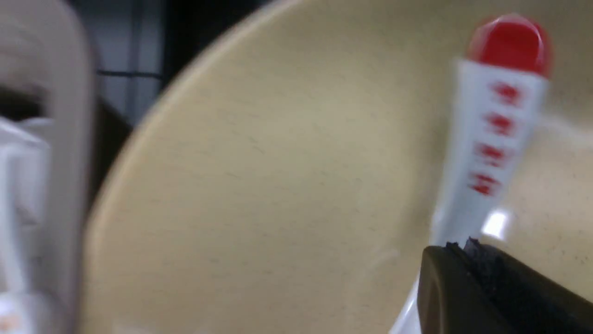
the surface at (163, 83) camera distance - 0.201 m
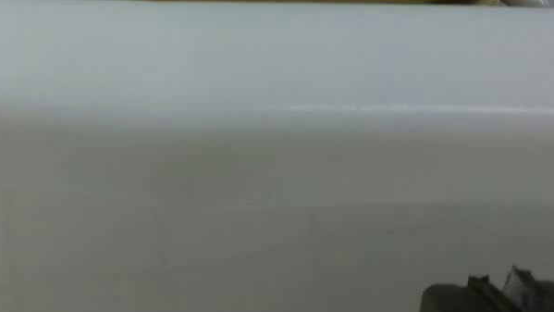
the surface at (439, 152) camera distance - 0.123 m
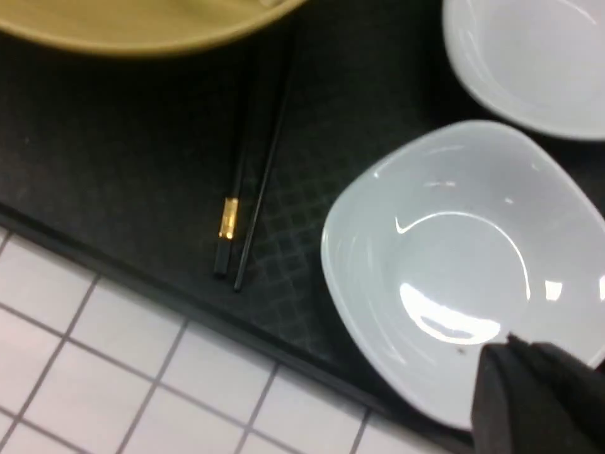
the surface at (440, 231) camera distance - 0.290 m
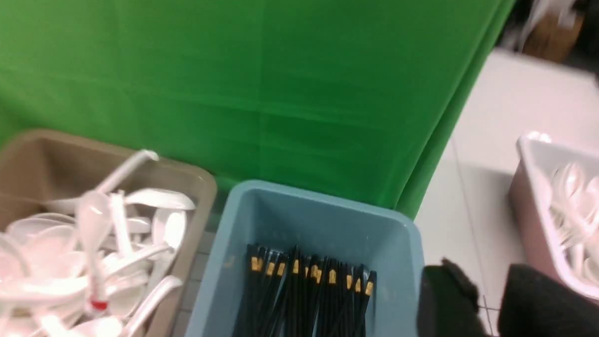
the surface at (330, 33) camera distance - 0.381 m
